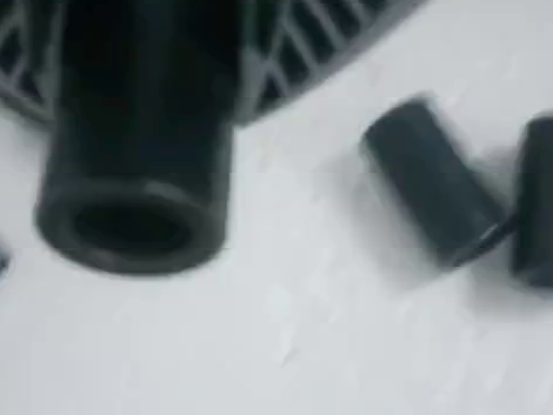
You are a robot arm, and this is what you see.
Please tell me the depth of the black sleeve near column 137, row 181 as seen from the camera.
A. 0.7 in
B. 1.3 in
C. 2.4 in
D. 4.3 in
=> C
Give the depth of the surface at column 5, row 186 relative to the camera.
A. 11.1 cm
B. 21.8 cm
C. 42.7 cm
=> B
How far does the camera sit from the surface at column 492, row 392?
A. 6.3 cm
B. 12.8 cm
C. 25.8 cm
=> C
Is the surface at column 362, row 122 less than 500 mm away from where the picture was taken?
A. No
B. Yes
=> B
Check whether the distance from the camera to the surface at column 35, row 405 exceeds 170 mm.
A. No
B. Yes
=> B
